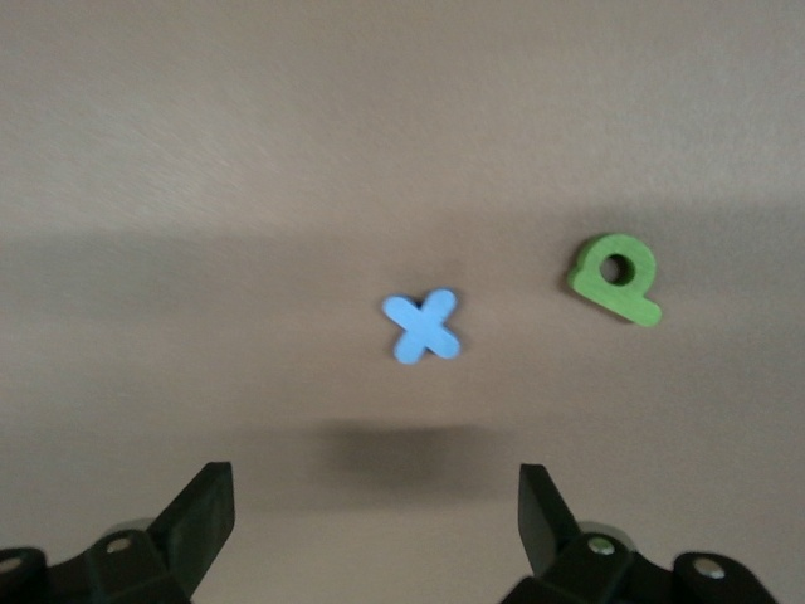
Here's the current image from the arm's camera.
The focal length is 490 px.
Query: If the arm slides the small green letter seen at (621, 296) to the left in the image, does that move it away from or toward the blue cross-shaped letter seen at (423, 324)?
A. toward
B. away from
Result: A.
Query: To swap the places of the small green letter seen at (621, 296) and the blue cross-shaped letter seen at (423, 324), which way in the image must the blue cross-shaped letter seen at (423, 324) move, left or right?
A. left
B. right
Result: B.
